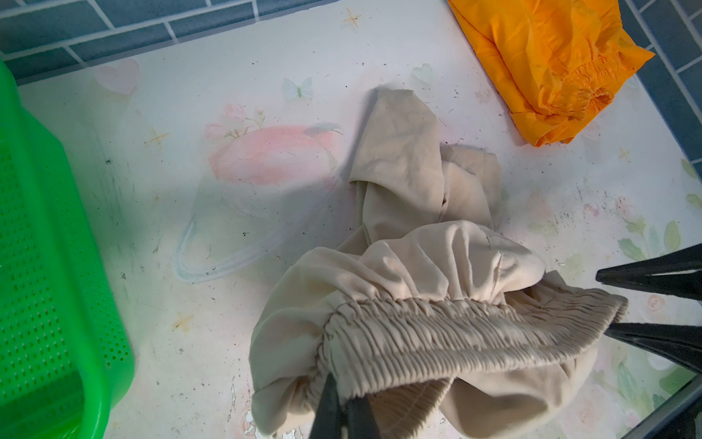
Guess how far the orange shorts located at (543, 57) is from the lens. About 35.6 centimeters.
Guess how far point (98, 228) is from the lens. About 28.7 centimeters.
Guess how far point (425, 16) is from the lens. About 40.5 centimeters.
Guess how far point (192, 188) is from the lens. About 31.0 centimeters.
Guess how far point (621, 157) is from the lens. About 41.5 centimeters.
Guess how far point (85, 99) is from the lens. About 30.9 centimeters.
